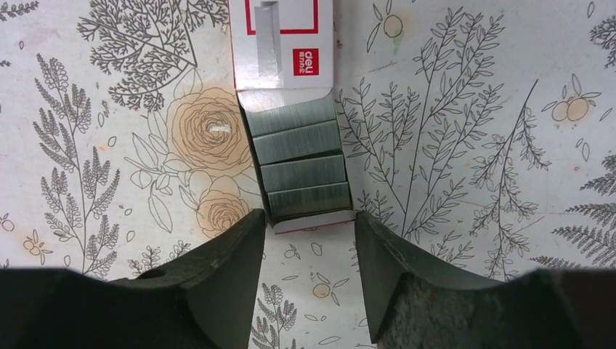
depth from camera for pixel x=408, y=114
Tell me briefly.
Estimated at 14.0 cm.
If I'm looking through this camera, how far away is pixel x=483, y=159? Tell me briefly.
Roughly 14.7 cm from the viewpoint.
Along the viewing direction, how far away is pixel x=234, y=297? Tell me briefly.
9.2 cm.
